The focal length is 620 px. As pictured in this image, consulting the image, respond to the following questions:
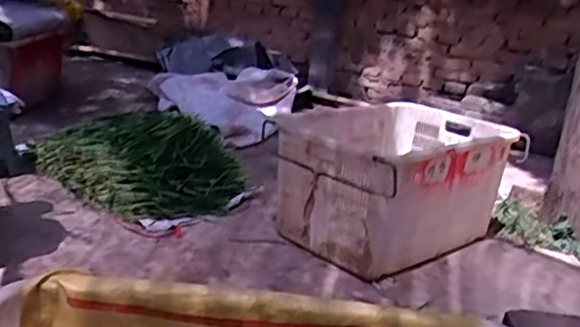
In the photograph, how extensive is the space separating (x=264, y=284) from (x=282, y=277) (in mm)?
50

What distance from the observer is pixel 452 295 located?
1562 millimetres

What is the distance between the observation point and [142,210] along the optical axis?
1842mm

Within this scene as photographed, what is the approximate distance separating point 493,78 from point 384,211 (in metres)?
1.269

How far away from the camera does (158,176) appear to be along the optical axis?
192.9 centimetres

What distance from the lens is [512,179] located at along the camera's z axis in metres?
2.173

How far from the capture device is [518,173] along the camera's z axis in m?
2.147

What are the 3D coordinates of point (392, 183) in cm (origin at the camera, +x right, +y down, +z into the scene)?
(23.6, 4.6, 141.7)

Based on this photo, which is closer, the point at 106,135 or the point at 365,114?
the point at 365,114

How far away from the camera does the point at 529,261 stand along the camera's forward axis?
1807mm

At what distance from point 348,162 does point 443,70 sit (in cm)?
137.3

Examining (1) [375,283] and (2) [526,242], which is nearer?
(1) [375,283]

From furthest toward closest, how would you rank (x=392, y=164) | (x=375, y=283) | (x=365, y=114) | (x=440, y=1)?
(x=440, y=1) → (x=365, y=114) → (x=375, y=283) → (x=392, y=164)

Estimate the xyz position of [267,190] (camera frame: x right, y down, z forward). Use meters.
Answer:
(-0.078, 0.090, 2.088)

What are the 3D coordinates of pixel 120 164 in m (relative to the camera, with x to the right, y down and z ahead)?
(-0.530, 0.004, 1.932)

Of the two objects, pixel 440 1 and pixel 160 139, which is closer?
pixel 160 139

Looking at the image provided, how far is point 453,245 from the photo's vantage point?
177.9cm

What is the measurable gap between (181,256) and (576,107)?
1.112 m

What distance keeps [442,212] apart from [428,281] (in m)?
0.187

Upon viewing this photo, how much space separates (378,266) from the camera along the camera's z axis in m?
1.595

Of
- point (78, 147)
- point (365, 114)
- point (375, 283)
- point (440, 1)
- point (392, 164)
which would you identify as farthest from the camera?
point (440, 1)

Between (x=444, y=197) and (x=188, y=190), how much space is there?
79.7 centimetres

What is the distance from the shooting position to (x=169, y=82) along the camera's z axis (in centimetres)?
288.2
